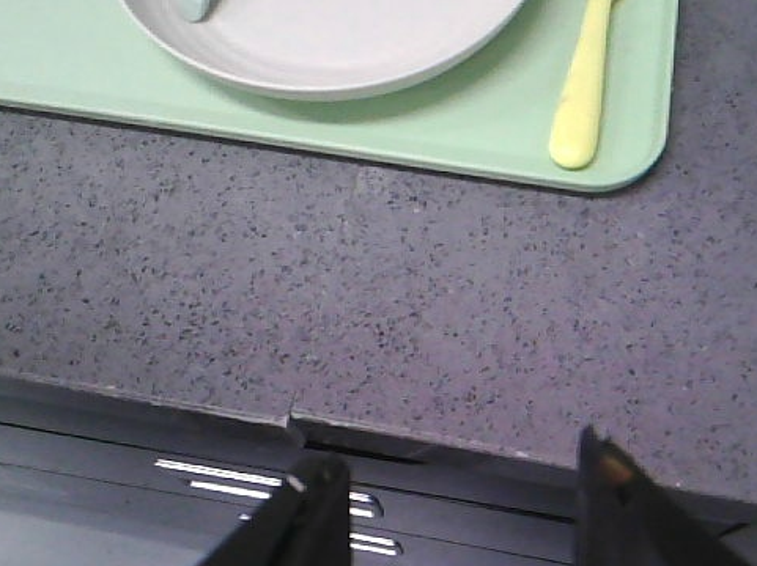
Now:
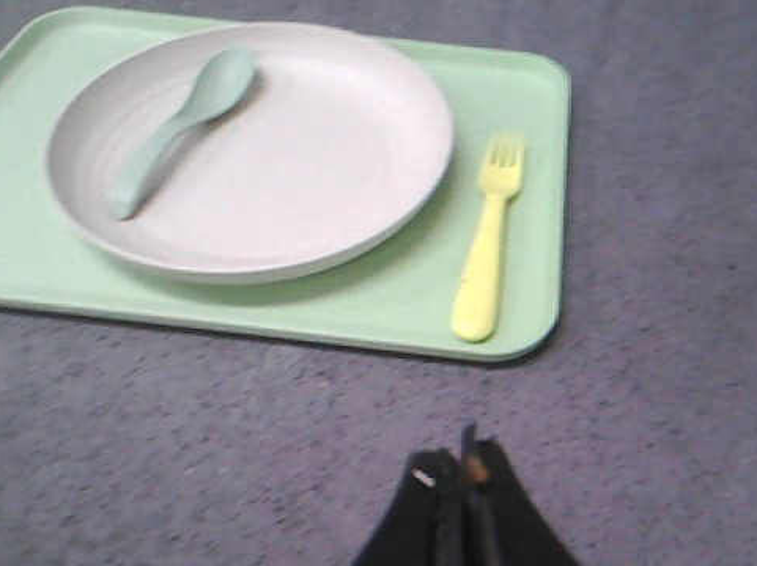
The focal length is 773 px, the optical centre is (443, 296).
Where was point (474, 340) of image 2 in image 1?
[573, 167]
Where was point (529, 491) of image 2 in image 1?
[627, 327]
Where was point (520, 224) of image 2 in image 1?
[626, 28]
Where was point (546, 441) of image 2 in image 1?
[647, 276]
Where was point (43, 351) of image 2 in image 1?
[135, 167]
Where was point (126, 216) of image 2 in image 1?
[199, 18]
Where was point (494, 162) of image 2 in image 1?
out of view
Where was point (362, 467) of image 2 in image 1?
[459, 298]
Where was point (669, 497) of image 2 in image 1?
out of view
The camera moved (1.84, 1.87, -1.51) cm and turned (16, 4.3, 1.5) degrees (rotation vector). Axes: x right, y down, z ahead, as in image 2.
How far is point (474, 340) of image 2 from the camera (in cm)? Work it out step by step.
In image 1: (573, 167)
Lens distortion: small
With the camera's turn undone = (573, 167) rotated by (-16, -4.3, -1.5) degrees = (512, 382)
Disparity in y = 382 - 340 = 42 px
Pixels from centre = 382 - 296 = 86 px
Depth = (focal length · move down - pixels from centre · move ahead) / disparity = (773 · 1.87 - 86 · (-1.51)) / 42 = (1445.51 - (-129.86)) / 42 = 1575.37 / 42 = 37.5 cm
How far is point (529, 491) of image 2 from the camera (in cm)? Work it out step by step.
In image 1: (627, 327)
Lens distortion: small
With the camera's turn undone = (627, 327) rotated by (-16, -4.3, -1.5) degrees = (578, 545)
Disparity in y = 545 - 491 = 54 px
Pixels from centre = 545 - 296 = 249 px
Depth = (focal length · move down - pixels from centre · move ahead) / disparity = (773 · 1.87 - 249 · (-1.51)) / 54 = (1445.51 - (-375.99)) / 54 = 1821.5 / 54 = 33.7 cm
